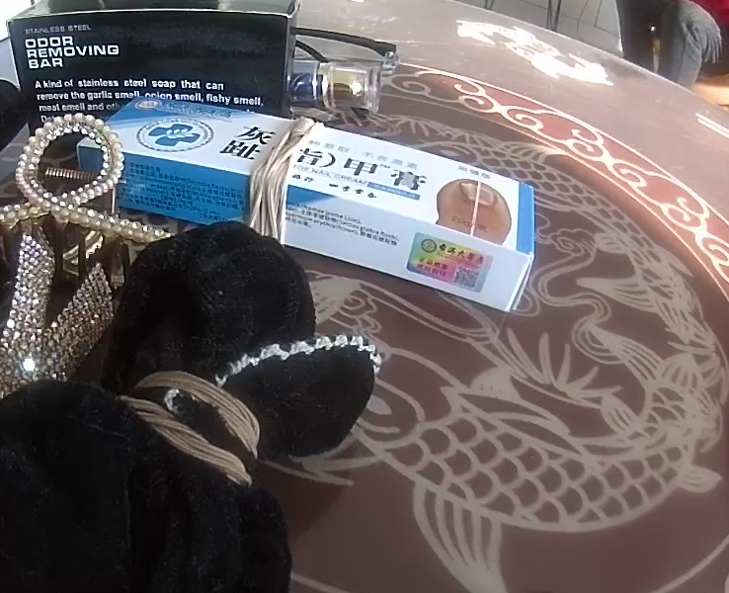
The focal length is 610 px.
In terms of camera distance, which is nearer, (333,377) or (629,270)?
(333,377)

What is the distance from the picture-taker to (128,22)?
19.3cm

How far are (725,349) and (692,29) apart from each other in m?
1.652

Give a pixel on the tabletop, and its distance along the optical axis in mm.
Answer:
(578, 435), 150 mm

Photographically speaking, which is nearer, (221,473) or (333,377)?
(221,473)

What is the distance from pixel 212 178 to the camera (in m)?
0.178

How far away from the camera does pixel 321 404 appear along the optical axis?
0.122 m

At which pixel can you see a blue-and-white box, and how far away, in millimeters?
[332,199], 173 millimeters

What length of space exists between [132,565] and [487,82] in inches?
12.30

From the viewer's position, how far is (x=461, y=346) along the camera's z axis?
0.545 feet

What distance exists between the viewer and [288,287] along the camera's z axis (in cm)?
12.3

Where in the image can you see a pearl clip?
[75,178]

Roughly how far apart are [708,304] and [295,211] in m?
0.157

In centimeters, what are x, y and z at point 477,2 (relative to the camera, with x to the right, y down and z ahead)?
(54.2, -130.5, 244.4)

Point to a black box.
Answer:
(150, 59)

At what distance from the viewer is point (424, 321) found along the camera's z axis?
0.171 metres

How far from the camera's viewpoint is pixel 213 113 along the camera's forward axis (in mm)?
208

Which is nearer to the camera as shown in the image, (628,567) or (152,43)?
(628,567)

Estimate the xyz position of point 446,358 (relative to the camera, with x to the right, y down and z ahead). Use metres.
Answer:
(0.022, 0.016, 0.162)

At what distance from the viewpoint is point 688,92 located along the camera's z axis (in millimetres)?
428

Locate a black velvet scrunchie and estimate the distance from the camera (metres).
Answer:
[94, 534], 0.075 metres

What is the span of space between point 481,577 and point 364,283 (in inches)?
3.60
